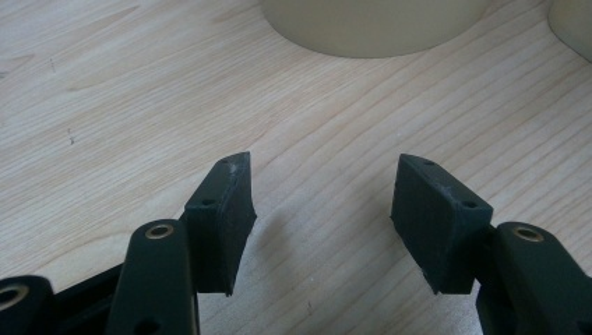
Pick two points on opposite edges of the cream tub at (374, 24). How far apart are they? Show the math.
Physical size ≈ 10.0 cm
Opposite edges: (274, 29), (468, 29)
Size in pixels = 468 - 274 = 194 px
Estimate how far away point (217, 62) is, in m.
0.165
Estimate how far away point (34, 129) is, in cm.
16.1
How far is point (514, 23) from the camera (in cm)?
15.0
